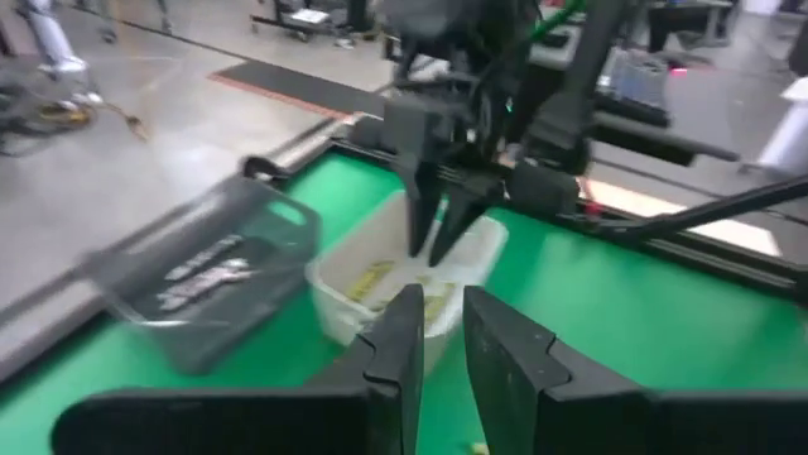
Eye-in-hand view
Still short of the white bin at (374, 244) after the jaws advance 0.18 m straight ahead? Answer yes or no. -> yes
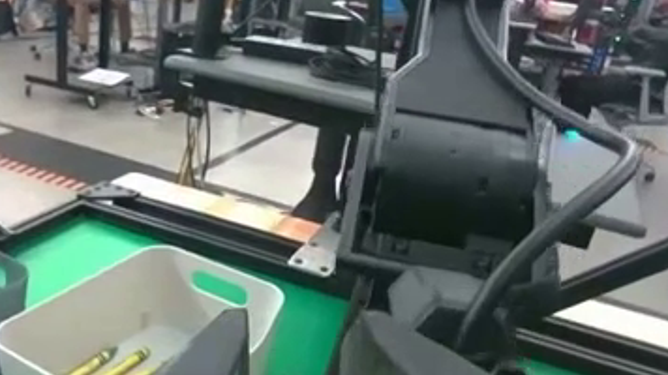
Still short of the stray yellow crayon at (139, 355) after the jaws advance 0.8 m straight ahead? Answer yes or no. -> no
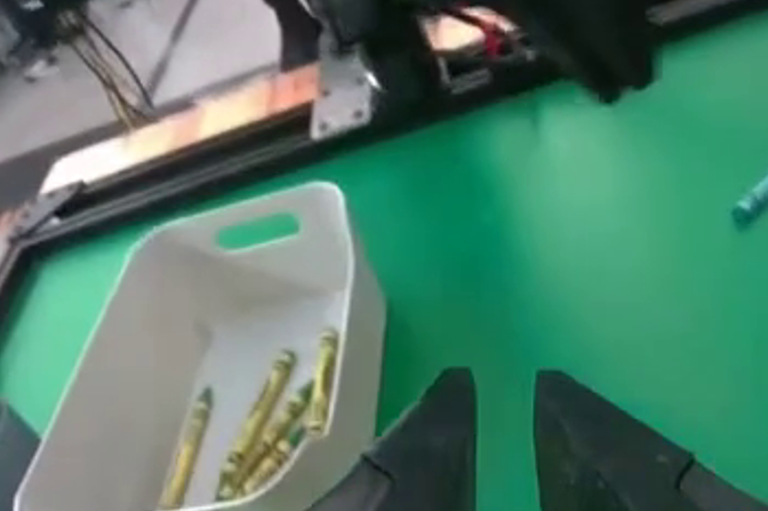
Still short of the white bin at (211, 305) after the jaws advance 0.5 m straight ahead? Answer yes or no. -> no
